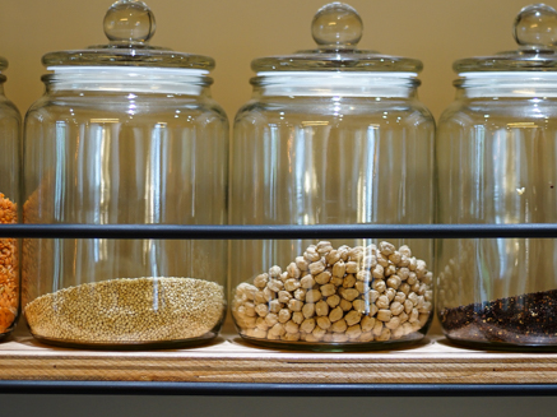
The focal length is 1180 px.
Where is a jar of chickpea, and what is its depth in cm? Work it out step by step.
Location: (324, 179)
Edge pixels: (329, 350), (337, 3)
Size in the image = √((337 − 329)² + (350 − 3)²) = 347 px
True size ≈ 22.1 cm
Depth = focal length × true size ÷ size in the image = 1180 × 22.1 ÷ 347 = 75.2 cm
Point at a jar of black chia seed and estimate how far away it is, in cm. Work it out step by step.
Location: (537, 177)
Edge pixels: (537, 348), (539, 4)
Size in the image = √((539 − 537)² + (348 − 4)²) = 344 px
True size ≈ 21.9 cm
Depth = focal length × true size ÷ size in the image = 1180 × 21.9 ÷ 344 = 75.1 cm
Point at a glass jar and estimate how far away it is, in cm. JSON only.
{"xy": [125, 175], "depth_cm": 74.5}
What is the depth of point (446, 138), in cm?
78.2
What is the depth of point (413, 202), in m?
0.769
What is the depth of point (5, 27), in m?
0.878
